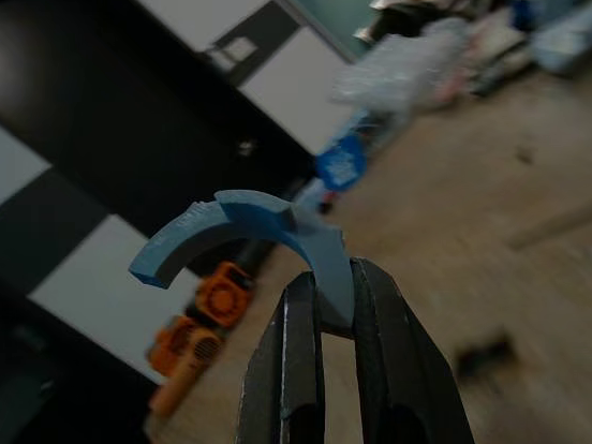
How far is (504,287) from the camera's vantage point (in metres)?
0.211

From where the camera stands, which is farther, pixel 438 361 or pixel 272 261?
pixel 272 261

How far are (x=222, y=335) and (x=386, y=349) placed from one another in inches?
22.39

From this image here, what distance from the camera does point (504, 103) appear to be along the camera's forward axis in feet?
1.308

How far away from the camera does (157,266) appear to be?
4.07 inches

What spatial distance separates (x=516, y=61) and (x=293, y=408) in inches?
17.41

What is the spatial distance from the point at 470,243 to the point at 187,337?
1.536 feet

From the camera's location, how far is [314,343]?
0.077 meters

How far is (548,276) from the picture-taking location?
193 millimetres

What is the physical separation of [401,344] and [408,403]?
12mm

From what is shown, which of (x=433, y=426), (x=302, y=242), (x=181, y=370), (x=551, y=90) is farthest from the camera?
(x=181, y=370)

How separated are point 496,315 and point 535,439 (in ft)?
0.216

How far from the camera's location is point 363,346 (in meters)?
0.081

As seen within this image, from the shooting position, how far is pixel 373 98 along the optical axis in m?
0.681

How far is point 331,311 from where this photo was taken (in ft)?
0.301

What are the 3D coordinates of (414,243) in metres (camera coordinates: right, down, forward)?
(0.091, 0.017, 0.332)

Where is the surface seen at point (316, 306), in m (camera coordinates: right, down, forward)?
(0.004, 0.017, 0.089)

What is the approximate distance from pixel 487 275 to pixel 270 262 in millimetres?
521

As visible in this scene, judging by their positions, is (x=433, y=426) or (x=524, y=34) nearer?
(x=433, y=426)

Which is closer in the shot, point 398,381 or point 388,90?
point 398,381

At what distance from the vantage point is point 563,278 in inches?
7.29

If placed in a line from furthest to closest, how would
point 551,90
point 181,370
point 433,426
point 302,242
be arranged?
1. point 181,370
2. point 551,90
3. point 302,242
4. point 433,426

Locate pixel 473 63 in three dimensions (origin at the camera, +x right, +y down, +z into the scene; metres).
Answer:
(0.216, -0.193, 0.523)
